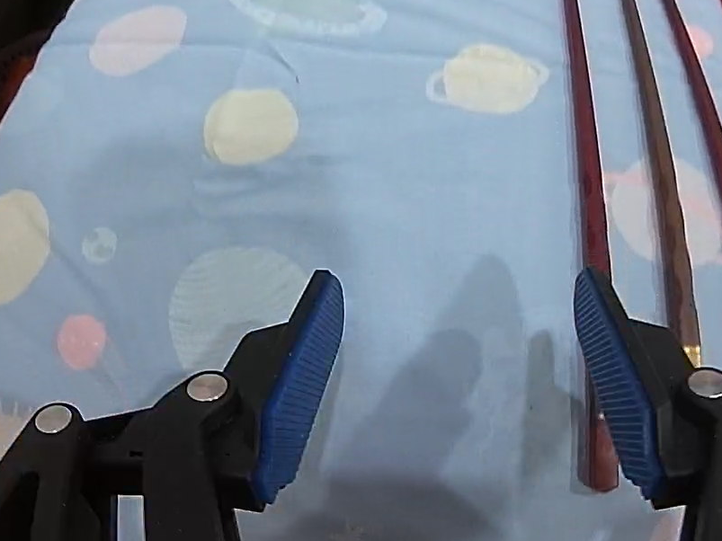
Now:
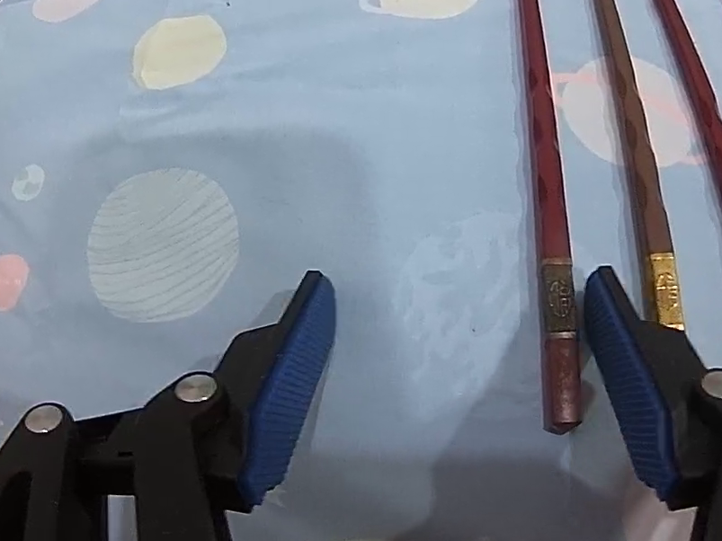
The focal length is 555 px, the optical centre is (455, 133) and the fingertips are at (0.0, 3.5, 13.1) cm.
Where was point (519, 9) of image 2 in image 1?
[574, 107]
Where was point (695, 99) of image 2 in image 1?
out of view
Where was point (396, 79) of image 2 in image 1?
[463, 174]
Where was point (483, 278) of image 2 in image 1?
[541, 365]
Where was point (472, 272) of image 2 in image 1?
[531, 360]
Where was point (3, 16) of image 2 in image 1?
[56, 59]
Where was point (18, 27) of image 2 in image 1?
[75, 75]
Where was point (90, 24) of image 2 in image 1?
[153, 84]
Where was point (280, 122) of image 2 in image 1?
[354, 211]
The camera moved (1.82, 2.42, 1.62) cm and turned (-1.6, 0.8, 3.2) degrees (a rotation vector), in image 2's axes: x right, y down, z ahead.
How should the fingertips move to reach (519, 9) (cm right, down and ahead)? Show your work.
In image 1: (574, 107)
Lens distortion: small
Corrected for the turn = (574, 107) rotated by (1.6, -0.8, -3.2) degrees = (564, 85)
Parallax in y = 85 − 9 = 76 px
Pixels from centre = 85 − 133 = -48 px
Depth = (focal length × move down − pixels from centre × move ahead) / parallax = (555 × 2.42 − (-48) × 1.62) / 76 = (1343.1 − (-77.76)) / 76 = 1420.86 / 76 = 18.7 cm
Right of the camera = (x − centre x) × depth / focal length = (519 − 455) × 18.7 / 555 = 2.2 cm
Down from the camera = (y − centre y) × depth / focal length = (9 − 133) × 18.7 / 555 = -4.2 cm
From the fingertips = (right, down, depth) − fingertips = (2.2, -4.2, 18.7) − (0.0, 3.5, 13.1) = (2.2, -7.7, 5.6) cm
Would the fingertips close on that exact spot? no
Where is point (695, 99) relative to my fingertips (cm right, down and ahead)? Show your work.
In image 1: out of view, so can't triangulate
Depth by eye ≈ 15.8 cm
Right of the camera ≈ 7.3 cm
Down from the camera ≈ -1.1 cm
From the fingertips = (right, down, depth) − fingertips = (7.3, -1.1, 15.8) − (0.0, 3.5, 13.1) = (7.3, -4.6, 2.7) cm
Would the fingertips close on that exact spot? no
